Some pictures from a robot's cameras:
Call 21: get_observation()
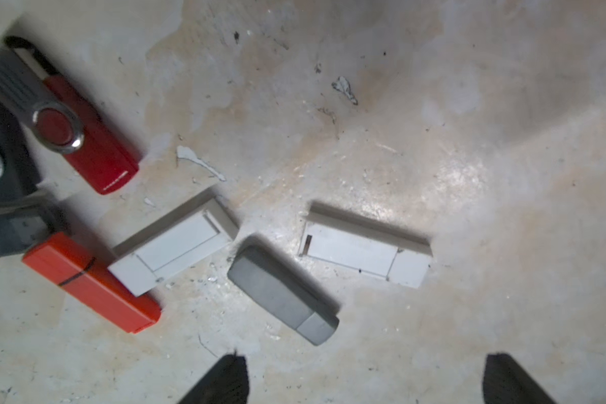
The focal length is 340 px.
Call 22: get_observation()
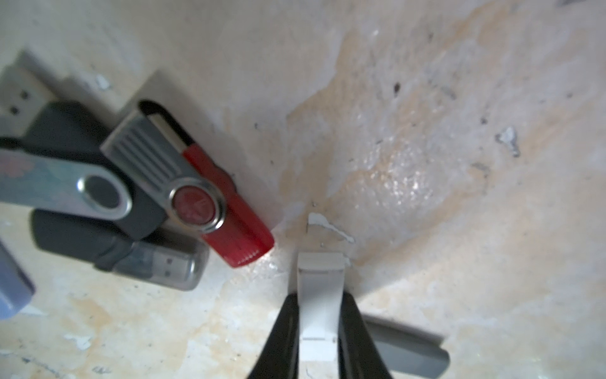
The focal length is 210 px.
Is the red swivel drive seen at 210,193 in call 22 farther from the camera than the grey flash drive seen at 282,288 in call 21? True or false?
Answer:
False
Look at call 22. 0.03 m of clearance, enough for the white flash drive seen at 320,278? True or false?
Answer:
True
